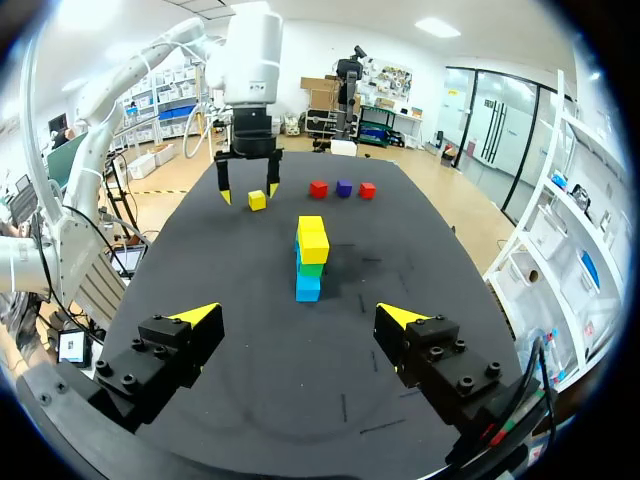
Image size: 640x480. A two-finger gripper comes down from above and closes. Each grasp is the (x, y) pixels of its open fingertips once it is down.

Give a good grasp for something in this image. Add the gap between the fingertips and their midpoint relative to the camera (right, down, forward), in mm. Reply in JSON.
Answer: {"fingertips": [[330, 189], [356, 192]], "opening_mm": 67, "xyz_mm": [94, -106, 525]}

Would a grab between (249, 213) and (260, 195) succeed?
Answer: Yes

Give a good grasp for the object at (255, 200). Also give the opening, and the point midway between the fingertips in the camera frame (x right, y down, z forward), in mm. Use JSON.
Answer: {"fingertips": [[245, 206], [268, 201]], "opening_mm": 52, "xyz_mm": [-108, -64, 452]}

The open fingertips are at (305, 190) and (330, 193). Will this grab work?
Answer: Yes

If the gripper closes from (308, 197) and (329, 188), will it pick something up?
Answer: Yes

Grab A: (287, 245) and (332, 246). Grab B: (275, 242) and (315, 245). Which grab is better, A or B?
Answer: A

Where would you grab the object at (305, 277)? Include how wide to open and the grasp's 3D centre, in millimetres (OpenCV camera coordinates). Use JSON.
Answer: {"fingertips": [[291, 251], [332, 253]], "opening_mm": 54, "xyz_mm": [7, 26, 278]}

